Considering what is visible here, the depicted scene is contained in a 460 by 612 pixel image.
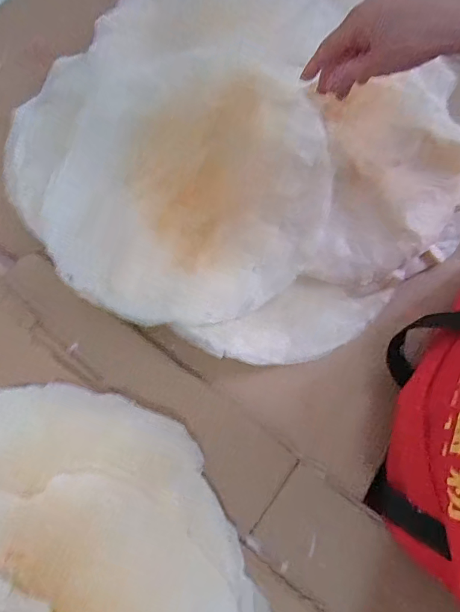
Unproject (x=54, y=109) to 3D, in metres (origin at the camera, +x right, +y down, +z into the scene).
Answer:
(-0.240, -0.270, 0.609)

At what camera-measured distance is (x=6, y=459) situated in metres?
0.426

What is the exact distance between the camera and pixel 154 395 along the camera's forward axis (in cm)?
49.3

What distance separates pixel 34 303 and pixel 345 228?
0.379 m

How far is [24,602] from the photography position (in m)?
0.393

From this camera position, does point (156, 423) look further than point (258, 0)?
No

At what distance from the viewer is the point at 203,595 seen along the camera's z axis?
0.412 m

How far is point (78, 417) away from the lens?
0.451 m

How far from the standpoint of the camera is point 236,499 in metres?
0.447

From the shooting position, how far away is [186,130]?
0.562 meters

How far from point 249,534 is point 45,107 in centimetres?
59.4

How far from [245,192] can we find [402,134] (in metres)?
0.217

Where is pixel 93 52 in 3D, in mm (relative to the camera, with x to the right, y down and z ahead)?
(-189, -352, 617)

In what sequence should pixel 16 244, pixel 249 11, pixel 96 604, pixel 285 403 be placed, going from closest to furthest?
pixel 96 604 < pixel 285 403 < pixel 16 244 < pixel 249 11

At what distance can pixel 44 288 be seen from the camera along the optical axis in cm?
53.2

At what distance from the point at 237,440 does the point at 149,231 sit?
262mm

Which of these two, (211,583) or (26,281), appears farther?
(26,281)

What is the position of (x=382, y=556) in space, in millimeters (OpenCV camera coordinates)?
(145, 239, 425)

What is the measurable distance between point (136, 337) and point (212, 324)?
3.57 inches

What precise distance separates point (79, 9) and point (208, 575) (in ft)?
2.638

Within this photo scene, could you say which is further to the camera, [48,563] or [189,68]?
[189,68]

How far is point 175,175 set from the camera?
1.809 ft

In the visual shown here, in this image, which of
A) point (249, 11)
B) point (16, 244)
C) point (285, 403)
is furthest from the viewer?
point (249, 11)
